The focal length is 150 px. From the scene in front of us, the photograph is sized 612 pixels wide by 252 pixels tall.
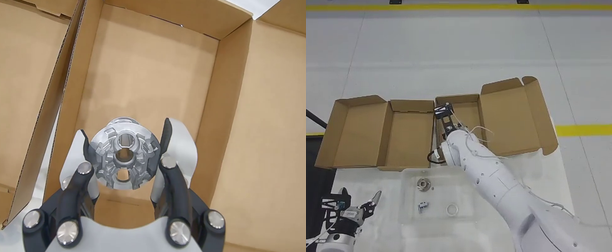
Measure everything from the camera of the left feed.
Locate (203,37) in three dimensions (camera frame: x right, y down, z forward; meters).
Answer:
(0.086, -0.150, 0.257)

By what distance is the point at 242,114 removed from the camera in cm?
20.6

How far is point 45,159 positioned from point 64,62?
0.498 ft

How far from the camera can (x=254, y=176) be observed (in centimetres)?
21.3

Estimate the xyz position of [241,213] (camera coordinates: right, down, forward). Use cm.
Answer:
(11.8, 11.8, 21.3)

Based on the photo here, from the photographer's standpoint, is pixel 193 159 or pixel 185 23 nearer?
pixel 193 159

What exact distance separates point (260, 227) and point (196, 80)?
0.232 meters

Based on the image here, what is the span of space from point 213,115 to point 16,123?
29.9 cm

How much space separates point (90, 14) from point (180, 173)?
214mm

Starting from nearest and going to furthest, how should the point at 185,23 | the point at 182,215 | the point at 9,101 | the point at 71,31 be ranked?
the point at 182,215, the point at 71,31, the point at 9,101, the point at 185,23

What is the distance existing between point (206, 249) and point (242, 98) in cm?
18.8

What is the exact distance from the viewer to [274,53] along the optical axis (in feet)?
0.686

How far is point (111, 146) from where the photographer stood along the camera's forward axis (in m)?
0.112

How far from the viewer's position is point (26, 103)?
0.198 meters

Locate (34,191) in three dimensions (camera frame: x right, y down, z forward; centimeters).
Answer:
(-18.9, 10.5, 21.5)

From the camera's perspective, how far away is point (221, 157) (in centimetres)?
21.2

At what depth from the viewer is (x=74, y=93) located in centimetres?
18.9

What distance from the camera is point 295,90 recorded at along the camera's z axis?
21.1 cm

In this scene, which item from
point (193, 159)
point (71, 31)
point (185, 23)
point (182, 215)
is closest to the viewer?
point (182, 215)

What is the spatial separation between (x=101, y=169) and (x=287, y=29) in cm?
30.9

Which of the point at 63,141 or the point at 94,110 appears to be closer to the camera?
the point at 63,141

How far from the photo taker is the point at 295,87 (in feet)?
0.693

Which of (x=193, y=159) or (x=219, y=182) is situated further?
(x=219, y=182)
